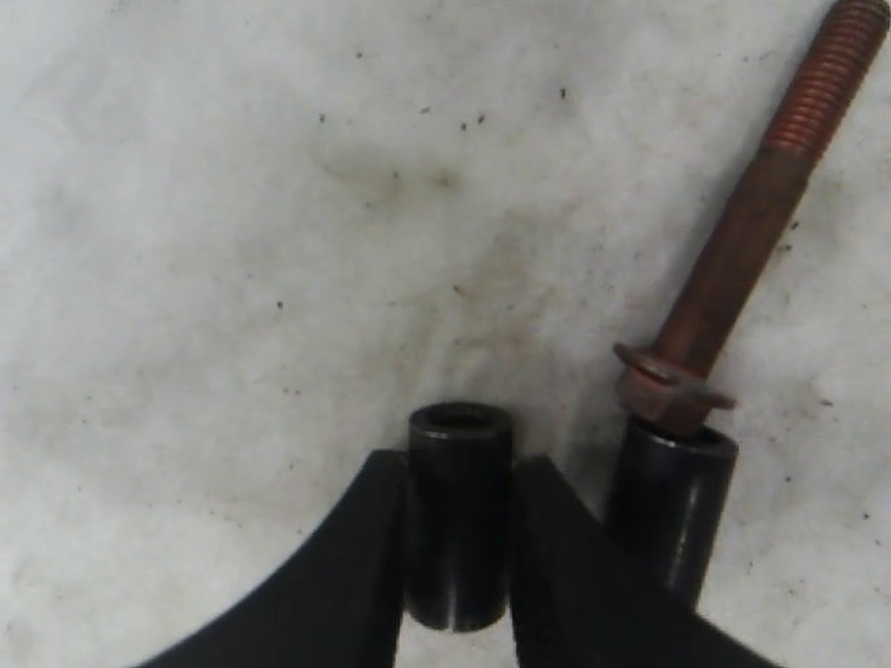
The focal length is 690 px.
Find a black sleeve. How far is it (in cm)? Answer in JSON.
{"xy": [458, 544], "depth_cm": 10.9}
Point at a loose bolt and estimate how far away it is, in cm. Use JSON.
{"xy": [738, 237], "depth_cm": 10.7}
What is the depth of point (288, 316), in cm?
11.9
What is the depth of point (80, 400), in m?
0.122
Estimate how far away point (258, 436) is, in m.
0.123
